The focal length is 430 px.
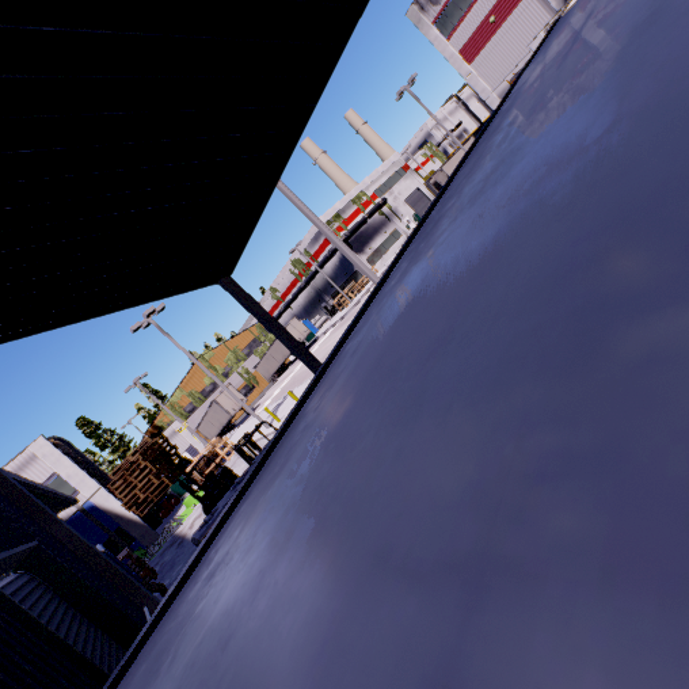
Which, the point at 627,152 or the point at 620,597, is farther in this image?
the point at 627,152

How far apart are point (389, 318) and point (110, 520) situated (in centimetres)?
3315

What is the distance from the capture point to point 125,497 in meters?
17.2

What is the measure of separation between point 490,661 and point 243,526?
1.08 m

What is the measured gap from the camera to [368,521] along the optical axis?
720 mm

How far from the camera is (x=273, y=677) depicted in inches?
25.5

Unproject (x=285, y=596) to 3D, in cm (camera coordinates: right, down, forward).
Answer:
(-10, 45, 79)

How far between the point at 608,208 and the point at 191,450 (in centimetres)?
4250

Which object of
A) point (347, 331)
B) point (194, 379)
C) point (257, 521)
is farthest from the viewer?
point (194, 379)

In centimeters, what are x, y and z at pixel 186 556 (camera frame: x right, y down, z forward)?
(-651, 874, 1835)

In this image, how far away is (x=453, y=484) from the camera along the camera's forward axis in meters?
0.59

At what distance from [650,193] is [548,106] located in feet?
4.71

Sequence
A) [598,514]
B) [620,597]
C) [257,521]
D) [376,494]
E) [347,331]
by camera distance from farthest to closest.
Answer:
[347,331] > [257,521] > [376,494] > [598,514] > [620,597]

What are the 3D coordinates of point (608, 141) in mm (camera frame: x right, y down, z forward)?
(601, -462, 963)

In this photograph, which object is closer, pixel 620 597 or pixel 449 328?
pixel 620 597

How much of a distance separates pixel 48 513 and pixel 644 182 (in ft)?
30.4

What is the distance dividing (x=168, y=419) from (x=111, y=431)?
6.99 m

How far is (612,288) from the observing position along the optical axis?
587mm

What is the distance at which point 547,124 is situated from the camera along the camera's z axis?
1.60 meters

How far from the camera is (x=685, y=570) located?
30cm

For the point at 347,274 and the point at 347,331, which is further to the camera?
the point at 347,274

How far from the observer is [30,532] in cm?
599

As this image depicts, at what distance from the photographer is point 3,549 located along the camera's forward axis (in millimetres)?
4121
